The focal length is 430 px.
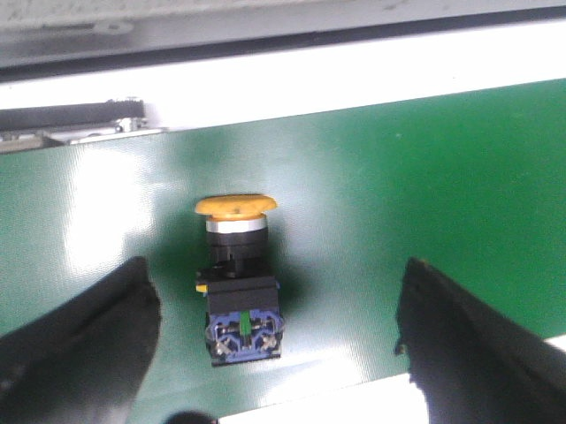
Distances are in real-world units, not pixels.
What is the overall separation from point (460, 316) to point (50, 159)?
19.6cm

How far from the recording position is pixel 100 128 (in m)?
0.223

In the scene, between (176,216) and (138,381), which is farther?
(176,216)

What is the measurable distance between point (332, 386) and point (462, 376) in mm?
162

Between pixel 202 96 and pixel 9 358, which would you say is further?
pixel 202 96

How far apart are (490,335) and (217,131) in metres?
0.170

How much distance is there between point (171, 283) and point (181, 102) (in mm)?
100

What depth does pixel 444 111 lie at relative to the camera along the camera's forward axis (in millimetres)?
239

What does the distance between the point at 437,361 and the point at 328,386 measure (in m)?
0.152

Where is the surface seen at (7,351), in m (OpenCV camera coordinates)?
(-0.043, 0.025, 0.067)

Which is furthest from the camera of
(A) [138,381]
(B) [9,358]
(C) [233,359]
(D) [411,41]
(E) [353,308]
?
(D) [411,41]

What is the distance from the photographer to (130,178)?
8.50 inches

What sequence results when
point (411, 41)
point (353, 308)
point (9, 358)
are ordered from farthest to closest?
point (411, 41)
point (353, 308)
point (9, 358)

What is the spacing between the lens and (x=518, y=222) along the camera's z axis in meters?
0.247

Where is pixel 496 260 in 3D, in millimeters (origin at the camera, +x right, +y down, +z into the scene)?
(119, 38, 245)

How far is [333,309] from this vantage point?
23.2 cm

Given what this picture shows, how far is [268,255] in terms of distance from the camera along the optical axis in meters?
0.226

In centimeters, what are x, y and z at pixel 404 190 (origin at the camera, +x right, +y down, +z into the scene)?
(6.6, -0.1, 23.7)

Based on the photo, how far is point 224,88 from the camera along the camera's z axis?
248 millimetres

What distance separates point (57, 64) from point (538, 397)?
0.244 metres

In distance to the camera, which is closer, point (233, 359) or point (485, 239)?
point (233, 359)

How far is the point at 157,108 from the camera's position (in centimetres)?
24.3

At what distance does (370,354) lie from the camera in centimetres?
23.5
